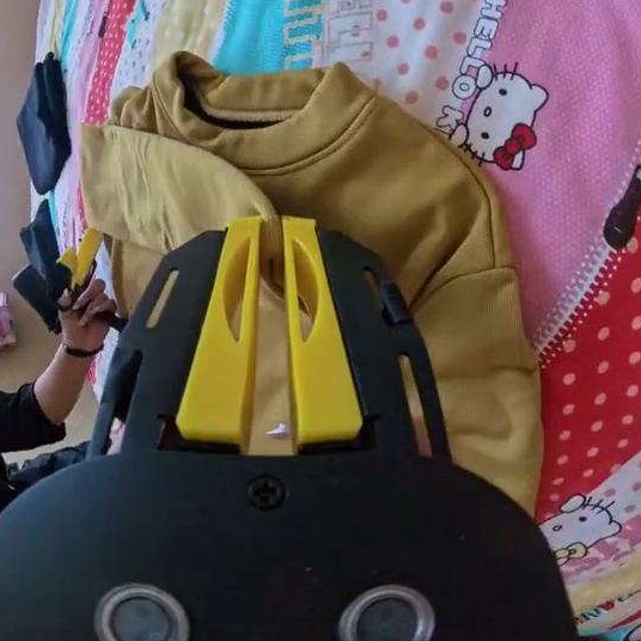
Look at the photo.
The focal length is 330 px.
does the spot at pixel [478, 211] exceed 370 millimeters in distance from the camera no
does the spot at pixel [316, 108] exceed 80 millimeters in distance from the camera yes
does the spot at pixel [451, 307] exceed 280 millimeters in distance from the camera no
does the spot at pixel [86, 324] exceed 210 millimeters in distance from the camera yes
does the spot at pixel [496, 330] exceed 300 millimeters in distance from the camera no
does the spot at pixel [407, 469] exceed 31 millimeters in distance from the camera yes
